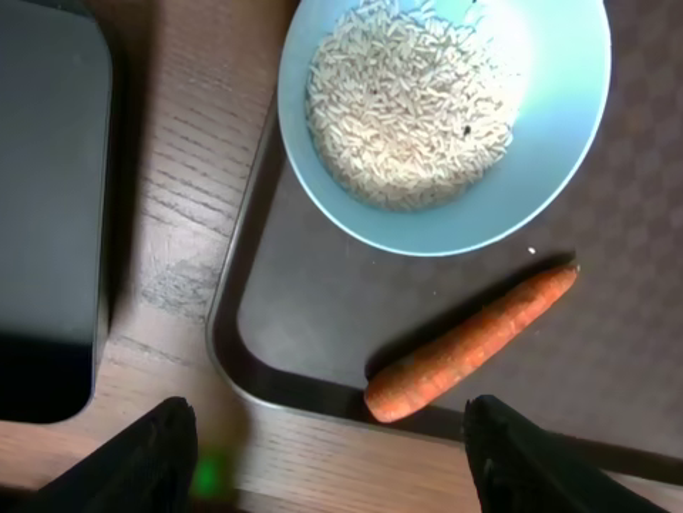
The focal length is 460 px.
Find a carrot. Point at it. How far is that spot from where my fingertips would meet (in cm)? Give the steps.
Where the fingertips would meet: at (321, 421), depth: about 9.5 cm
Carrot: at (410, 384), depth: about 24.3 cm
Ahead = object depth - fingertip depth = 24.3 - 9.5 = 14.8 cm
Right of the fingertips: about 4.5 cm
Down from the fingertips: about 3.3 cm
Distance = sqrt(ahead^2 + right^2 + down^2) = sqrt(14.8^2 + 4.5^2 + 3.3^2) = 15.8 cm
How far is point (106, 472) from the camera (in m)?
0.065
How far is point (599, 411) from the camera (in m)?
0.296
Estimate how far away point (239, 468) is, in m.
0.294
